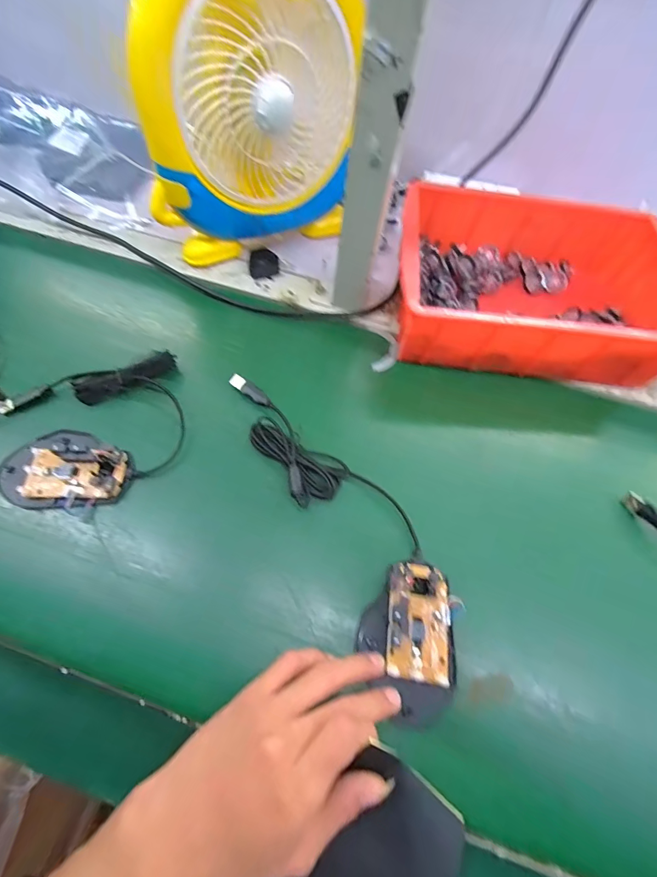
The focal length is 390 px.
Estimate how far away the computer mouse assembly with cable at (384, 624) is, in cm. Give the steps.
Opposite edges: (246, 379), (423, 725)
Physical size ≈ 33.6 cm
Size in the image = √((423 - 246)² + (725 - 379)²) = 389 px
Depth = focal length × physical size / size in the image = 390 × 33.6 / 389 = 33.7 cm
